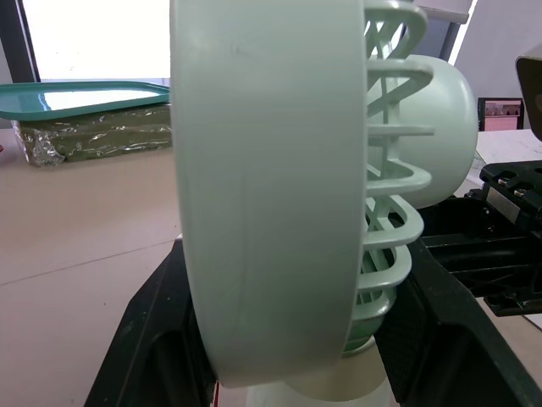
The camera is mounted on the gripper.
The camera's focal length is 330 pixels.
Relative to the camera, the surface at (218, 259) sits at a depth of 5.9 centimetres.
Between the surface at (17, 275) and the surface at (74, 163), the one closer to the camera is the surface at (17, 275).
The depth of the surface at (248, 381) is 7.1 centimetres.
